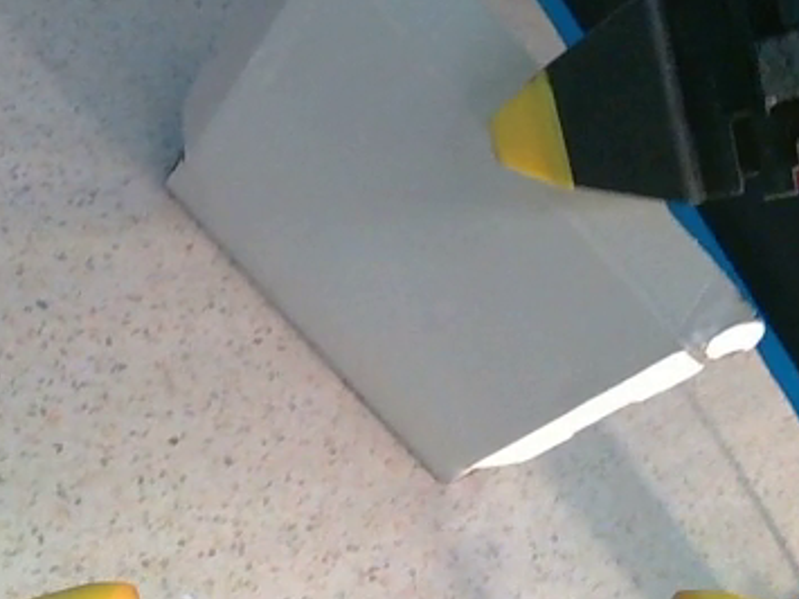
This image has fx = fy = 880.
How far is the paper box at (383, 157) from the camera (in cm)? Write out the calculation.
Real size ≈ 21.3 cm
Edge pixels: (246, 9), (616, 409)
Size in pixels = √((616 − 246)² + (409 − 9)²) = 545 px
Distance = focal length × real size / size in pixels = 880 × 21.3 / 545 = 34.4 cm
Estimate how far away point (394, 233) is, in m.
0.35
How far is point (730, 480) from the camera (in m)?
0.58
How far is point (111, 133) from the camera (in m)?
0.41
